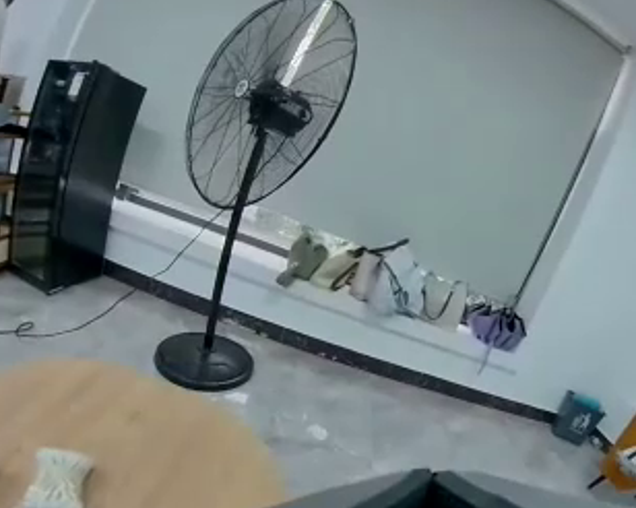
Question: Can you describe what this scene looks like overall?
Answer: The view is tilted and shows an indoor room with a grey floor, pale walls and a large grey blind. A black appliance stands on the left, a tall black fan stands near the middle, and several bags rest along a ledge under the blind. Part of a round, light wood-coloured table is in the foreground.

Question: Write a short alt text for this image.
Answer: A tilted view of a room with a black pedestal fan in front of a large grey blind and a row of bags on the ledge.

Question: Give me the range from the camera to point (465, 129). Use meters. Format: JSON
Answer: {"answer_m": 1.59}

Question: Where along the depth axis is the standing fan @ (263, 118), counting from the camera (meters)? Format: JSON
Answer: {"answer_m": 1.12}

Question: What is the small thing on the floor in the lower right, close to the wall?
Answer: It looks like a small dark bin with something blue-green at its top.

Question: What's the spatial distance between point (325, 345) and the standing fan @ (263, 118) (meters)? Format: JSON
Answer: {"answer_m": 1.15}

